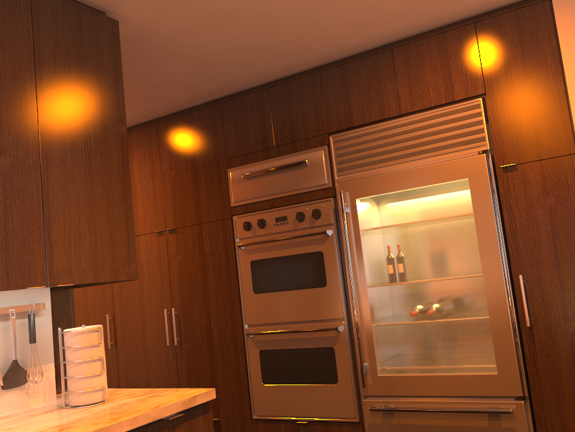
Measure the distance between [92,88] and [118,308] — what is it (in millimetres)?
2334

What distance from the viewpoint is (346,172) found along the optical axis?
3.41 meters

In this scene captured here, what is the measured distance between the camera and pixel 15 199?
2.08 metres

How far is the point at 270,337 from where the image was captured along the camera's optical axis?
364 cm

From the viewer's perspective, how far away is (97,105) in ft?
8.07

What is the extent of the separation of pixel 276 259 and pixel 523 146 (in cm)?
160

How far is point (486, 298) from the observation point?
2933 millimetres

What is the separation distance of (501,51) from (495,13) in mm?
227

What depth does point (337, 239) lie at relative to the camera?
11.2ft

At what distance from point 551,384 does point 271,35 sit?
2.26m

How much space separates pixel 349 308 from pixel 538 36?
1787mm

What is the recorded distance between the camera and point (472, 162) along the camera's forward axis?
299 cm

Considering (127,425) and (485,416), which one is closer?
(127,425)

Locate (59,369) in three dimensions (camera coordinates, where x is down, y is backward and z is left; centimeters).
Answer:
(69, -261, 102)

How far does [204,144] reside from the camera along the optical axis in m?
4.00

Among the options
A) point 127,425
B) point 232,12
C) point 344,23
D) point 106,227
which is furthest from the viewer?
point 344,23

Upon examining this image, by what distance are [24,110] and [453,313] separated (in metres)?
2.25

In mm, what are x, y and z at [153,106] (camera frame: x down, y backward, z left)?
(-761, -4015, 929)

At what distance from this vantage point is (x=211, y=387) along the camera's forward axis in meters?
3.89

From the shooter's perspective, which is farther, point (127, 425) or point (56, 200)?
point (56, 200)

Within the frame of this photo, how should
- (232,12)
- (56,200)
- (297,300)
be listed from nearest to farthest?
(56,200), (232,12), (297,300)

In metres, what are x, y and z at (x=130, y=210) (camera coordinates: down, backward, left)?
(-0.02, -2.53, 0.68)

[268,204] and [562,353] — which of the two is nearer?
[562,353]
